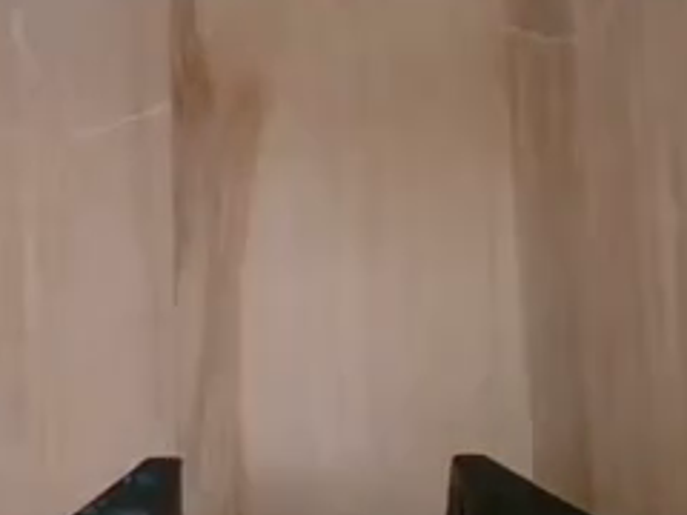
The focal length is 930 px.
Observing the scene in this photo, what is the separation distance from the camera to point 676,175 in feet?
0.434

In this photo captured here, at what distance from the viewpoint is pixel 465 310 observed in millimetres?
130

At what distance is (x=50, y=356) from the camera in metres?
0.134

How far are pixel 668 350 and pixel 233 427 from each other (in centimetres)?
5.9

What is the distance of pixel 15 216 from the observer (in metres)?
0.141

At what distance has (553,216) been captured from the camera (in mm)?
133

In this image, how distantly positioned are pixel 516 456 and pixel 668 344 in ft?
0.080

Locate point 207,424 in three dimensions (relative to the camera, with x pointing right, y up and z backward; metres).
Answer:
(-0.020, -0.024, -0.130)

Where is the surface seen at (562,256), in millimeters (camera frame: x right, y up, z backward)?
(29, 0, -131)

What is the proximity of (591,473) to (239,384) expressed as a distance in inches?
1.91

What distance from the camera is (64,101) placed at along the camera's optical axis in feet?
0.473

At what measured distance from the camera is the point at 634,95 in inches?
5.34

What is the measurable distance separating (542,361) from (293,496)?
0.038 metres

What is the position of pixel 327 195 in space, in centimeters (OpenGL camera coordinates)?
(-0.3, 0.9, -13.6)

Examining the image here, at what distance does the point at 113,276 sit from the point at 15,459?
31 mm

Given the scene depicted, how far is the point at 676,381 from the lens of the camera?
0.412ft

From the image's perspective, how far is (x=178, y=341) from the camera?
133mm

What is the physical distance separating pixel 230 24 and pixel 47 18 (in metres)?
0.030
